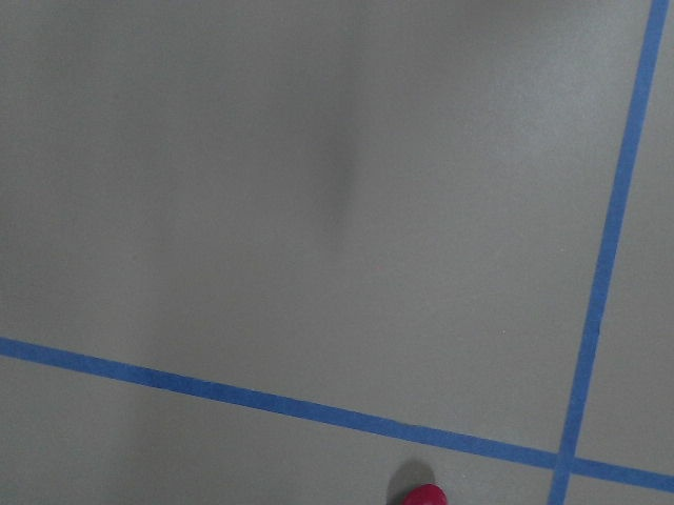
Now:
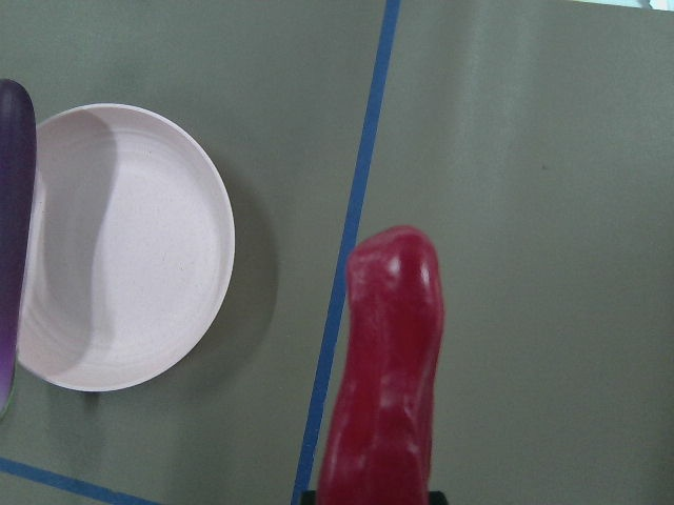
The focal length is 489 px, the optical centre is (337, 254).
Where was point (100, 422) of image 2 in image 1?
out of view
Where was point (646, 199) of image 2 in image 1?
out of view
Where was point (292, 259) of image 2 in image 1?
out of view
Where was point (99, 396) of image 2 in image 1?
out of view
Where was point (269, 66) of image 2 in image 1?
out of view
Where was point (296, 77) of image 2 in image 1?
out of view
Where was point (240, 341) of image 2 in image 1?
out of view
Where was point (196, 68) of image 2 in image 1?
out of view
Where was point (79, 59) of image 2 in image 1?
out of view
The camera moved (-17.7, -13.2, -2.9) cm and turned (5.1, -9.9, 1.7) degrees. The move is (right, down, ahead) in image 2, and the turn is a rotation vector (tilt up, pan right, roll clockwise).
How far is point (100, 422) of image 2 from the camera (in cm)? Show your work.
In image 1: out of view, so can't triangulate
Estimated depth ≈ 36.0 cm
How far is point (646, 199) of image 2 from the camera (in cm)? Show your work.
In image 1: out of view, so can't triangulate
Estimated depth ≈ 31.9 cm
